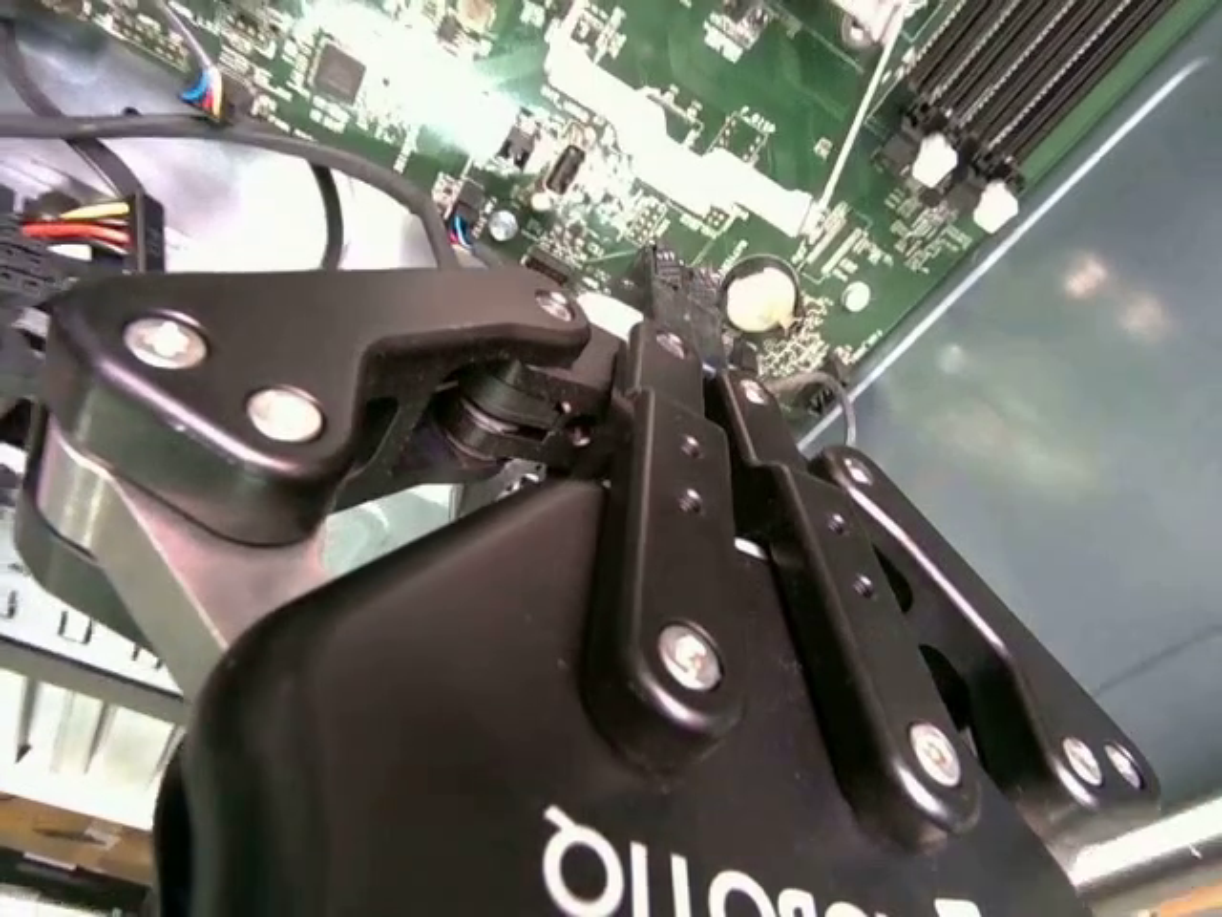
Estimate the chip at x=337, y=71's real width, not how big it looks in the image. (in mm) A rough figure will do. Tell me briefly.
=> The true width of the chip at x=337, y=71 is 11 millimeters.
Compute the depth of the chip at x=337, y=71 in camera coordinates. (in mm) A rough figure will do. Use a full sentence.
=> The photo places the chip at x=337, y=71 at a depth of 183 millimeters.
